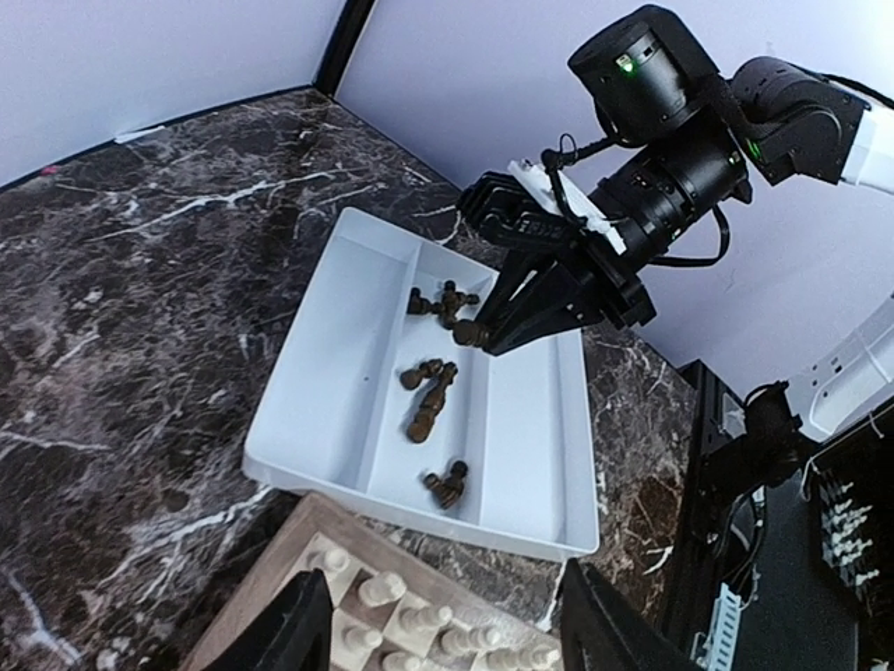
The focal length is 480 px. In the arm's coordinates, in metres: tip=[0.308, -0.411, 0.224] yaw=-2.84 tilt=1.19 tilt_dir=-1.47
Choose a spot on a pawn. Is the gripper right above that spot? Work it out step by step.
Pawn: at (383, 587)
Where the gripper would land: (288, 644)
Gap right in the picture ≈ 0.042 m
Gap up in the picture ≈ 0.034 m
Picture right, in the arm's axes = (cos(yaw), sin(yaw)) = (cos(-2.84), sin(-2.84)) = (-0.955, -0.297)
Picture up, in the arm's axes = (-sin(yaw), cos(yaw)) = (0.297, -0.955)
Move = gap right × picture right + gap up × picture up = 0.042 × (-0.955, -0.297) + 0.034 × (0.297, -0.955) = (-0.030, -0.045) m
New position = tip + move = (0.308, -0.411) + (-0.030, -0.045) = (0.278, -0.456) m
Distance to move = √((-0.030)² + (-0.045)²) = 0.054 m
Lined up (within 0.02 m)? 0.054 ≥ 0.02, so no
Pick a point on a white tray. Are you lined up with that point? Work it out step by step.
White tray: at (337, 408)
Where the gripper would land: (288, 644)
Gap right in the picture ≈ 0.013 m
Gap up in the picture ≈ 0.170 m
Picture right, in the arm's axes = (cos(yaw), sin(yaw)) = (cos(-2.84), sin(-2.84)) = (-0.955, -0.297)
Picture up, in the arm's axes = (-sin(yaw), cos(yaw)) = (0.297, -0.955)
Move = gap right × picture right + gap up × picture up = 0.013 × (-0.955, -0.297) + 0.170 × (0.297, -0.955) = (0.038, -0.166) m
New position = tip + move = (0.308, -0.411) + (0.038, -0.166) = (0.346, -0.577) m
Distance to move = √(0.038² + (-0.166)²) = 0.170 m
Lined up (within 0.02 m)? 0.170 ≥ 0.02, so no
